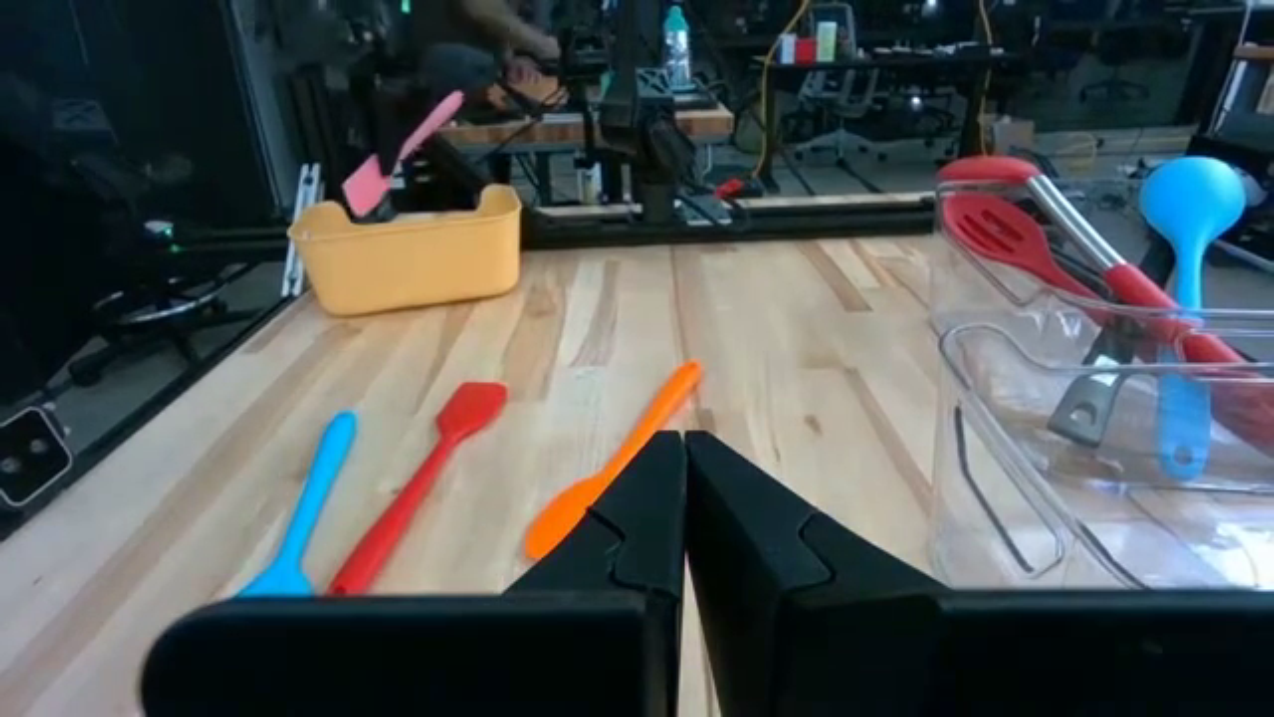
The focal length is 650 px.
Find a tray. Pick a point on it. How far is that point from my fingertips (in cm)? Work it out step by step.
Where the fingertips would meet: at (696, 469), depth ≈ 10.9 cm
Tray: at (409, 259), depth ≈ 57.7 cm
Ahead = object depth - fingertip depth = 57.7 - 10.9 = 46.8 cm
Right of the fingertips ≈ -21.2 cm
Down from the fingertips ≈ -10.8 cm
Total distance = sqrt(ahead^2 + right^2 + down^2) = sqrt(46.8^2 + (-21.2)^2 + (-10.8)^2) = 52.5 cm
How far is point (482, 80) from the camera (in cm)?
52.4
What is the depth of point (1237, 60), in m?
3.434
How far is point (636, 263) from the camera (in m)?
0.689
